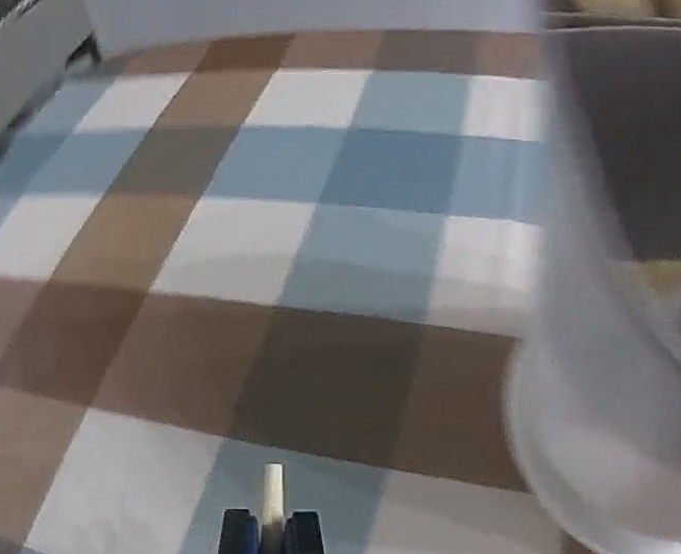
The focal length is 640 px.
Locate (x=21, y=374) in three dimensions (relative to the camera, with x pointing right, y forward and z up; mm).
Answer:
(-144, 264, -41)

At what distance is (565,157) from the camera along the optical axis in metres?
0.11

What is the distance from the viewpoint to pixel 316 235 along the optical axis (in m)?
0.29

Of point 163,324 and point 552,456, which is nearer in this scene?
point 552,456

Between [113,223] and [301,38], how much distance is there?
0.649ft

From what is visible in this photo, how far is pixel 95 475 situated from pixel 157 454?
0.03 metres

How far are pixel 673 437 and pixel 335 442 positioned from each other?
13.1 cm

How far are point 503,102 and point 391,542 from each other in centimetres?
25.2

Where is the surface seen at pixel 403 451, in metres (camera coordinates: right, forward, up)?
(0.022, 0.219, -0.060)

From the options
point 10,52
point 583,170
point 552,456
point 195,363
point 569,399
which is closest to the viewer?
point 583,170

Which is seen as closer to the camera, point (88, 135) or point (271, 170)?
point (271, 170)

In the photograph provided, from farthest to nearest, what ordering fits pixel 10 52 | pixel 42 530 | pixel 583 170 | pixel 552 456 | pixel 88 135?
pixel 10 52 > pixel 88 135 > pixel 42 530 > pixel 552 456 > pixel 583 170

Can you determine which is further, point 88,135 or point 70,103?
point 70,103

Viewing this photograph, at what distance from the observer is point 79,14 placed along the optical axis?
3.354 ft

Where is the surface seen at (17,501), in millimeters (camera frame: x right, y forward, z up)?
(-127, 221, -87)

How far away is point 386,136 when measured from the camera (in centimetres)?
34.0

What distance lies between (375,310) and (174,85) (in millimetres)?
245

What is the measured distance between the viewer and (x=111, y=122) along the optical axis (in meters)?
0.40

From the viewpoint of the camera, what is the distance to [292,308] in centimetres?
26.8

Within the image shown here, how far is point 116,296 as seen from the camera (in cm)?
28.7

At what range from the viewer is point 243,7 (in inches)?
52.10

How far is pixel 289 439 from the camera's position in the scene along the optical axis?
0.743ft

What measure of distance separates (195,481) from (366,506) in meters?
0.06
